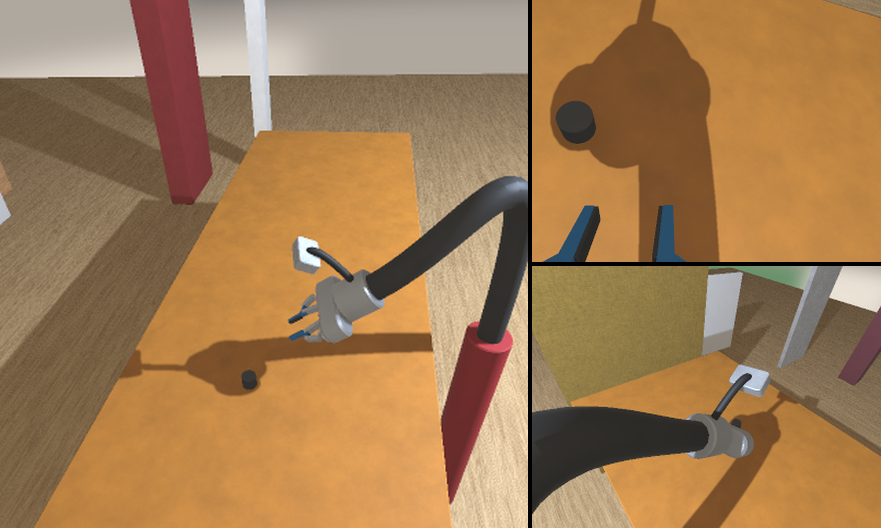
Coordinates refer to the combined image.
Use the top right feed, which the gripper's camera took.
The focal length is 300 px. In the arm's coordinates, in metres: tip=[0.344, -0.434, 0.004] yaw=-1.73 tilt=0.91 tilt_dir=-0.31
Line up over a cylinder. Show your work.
Cylinder: pixel (576, 121)
Going straight down, the gripper lands at: (629, 231)
Offset right in the image ≈ -0.049 m
Offset up in the image ≈ 0.081 m
Image right, in the arm's axes = (cos(yaw), sin(yaw)) = (cos(-1.73), sin(-1.73)) = (-0.159, -0.987)
Image up, in the arm's axes = (-sin(yaw), cos(yaw)) = (0.987, -0.159)
Move = offset right × image right + offset up × image up = -0.049 × (-0.159, -0.987) + 0.081 × (0.987, -0.159) = (0.088, 0.035) m
Target = tip + move = (0.344, -0.434) + (0.088, 0.035) = (0.432, -0.399) m
Length of the move = √(0.088² + 0.035²) = 0.095 m
Lined up before the move (within 0.02 m)? 0.095 ≥ 0.02, so no
